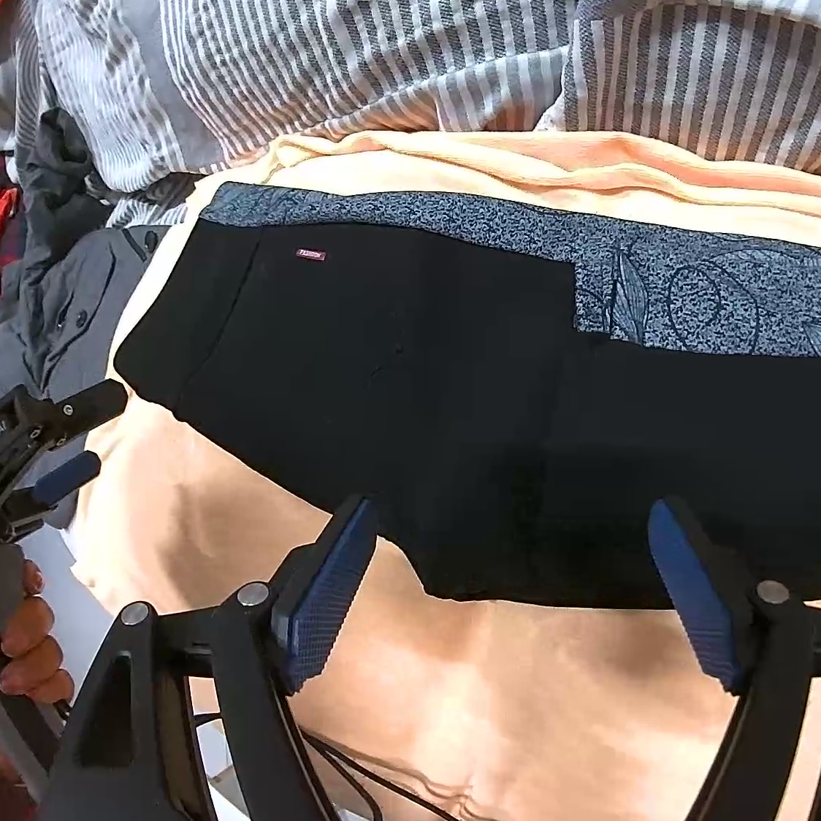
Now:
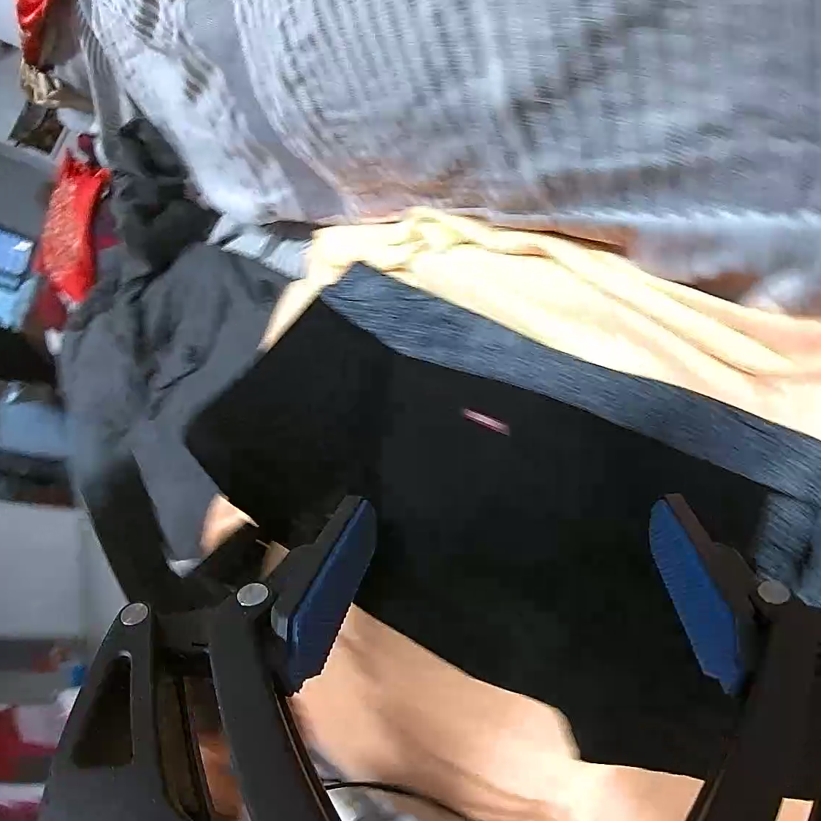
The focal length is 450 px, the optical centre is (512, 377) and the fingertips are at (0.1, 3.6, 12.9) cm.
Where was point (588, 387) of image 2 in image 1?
[394, 206]
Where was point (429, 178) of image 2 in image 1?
[284, 99]
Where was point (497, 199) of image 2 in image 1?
[332, 101]
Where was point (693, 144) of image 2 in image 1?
[461, 11]
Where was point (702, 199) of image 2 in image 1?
[474, 51]
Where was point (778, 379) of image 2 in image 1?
[571, 189]
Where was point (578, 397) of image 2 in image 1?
[384, 215]
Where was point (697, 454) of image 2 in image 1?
[496, 244]
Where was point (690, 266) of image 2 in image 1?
[478, 114]
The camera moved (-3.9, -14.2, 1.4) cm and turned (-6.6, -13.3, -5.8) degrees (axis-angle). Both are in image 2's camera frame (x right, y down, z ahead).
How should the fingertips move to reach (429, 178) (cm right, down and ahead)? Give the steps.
In image 1: (284, 99)
Lens distortion: too large to triangulate
Depth by eye ≈ 27.4 cm
Right of the camera ≈ -5.5 cm
Down from the camera ≈ -13.2 cm
From the fingertips = (right, down, depth) − fingertips = (-5.5, -13.2, 27.4) − (0.1, 3.6, 12.9) = (-5.6, -16.8, 14.5) cm
Between the fingers? no
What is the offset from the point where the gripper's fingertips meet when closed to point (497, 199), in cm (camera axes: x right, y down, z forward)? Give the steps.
In image 1: (332, 101)
Lens distortion: too large to triangulate
Depth by eye ≈ 26.3 cm
Right of the camera ≈ -1.0 cm
Down from the camera ≈ -11.0 cm
From the fingertips = (right, down, depth) − fingertips = (-1.0, -11.0, 26.3) − (0.1, 3.6, 12.9) = (-1.1, -14.6, 13.4) cm
Between the fingers? no
